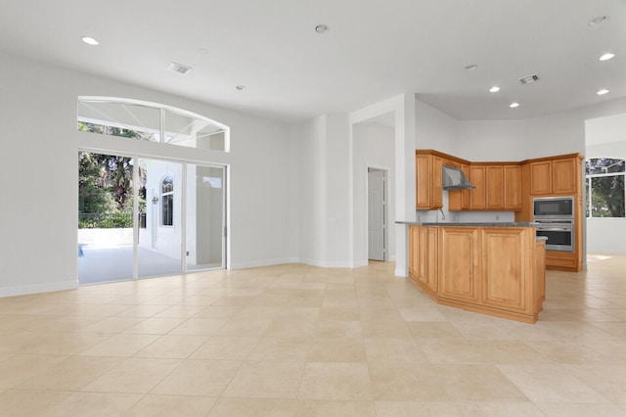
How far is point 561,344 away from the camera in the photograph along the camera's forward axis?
9.12 ft

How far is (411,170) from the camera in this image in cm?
599

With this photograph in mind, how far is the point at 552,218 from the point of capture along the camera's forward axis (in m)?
6.97

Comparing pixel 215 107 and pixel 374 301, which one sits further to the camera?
pixel 215 107

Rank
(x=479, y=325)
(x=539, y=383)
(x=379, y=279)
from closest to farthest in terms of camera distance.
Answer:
(x=539, y=383), (x=479, y=325), (x=379, y=279)

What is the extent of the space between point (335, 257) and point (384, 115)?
10.6 feet

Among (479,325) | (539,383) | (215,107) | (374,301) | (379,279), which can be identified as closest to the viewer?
(539,383)

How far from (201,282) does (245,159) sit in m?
2.95

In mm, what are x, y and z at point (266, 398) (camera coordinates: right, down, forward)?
(-285, 1166, 1948)

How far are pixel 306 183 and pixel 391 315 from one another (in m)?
4.64

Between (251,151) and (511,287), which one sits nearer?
(511,287)

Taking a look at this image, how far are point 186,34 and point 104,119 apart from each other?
2530mm

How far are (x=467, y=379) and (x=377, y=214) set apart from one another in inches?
244

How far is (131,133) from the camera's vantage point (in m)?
5.73

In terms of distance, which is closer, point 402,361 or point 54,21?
point 402,361

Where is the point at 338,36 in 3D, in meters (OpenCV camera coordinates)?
(0.33, -2.19, 4.06)

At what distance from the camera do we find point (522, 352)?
2590 mm

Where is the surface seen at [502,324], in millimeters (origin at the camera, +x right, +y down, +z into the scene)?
(1962, 1202, 3295)

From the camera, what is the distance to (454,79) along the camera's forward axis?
5398mm

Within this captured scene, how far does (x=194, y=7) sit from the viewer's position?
11.5ft

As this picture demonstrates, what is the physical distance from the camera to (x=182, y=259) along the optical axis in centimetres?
637

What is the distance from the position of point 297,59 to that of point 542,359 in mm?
4494

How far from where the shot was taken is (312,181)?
7578 mm
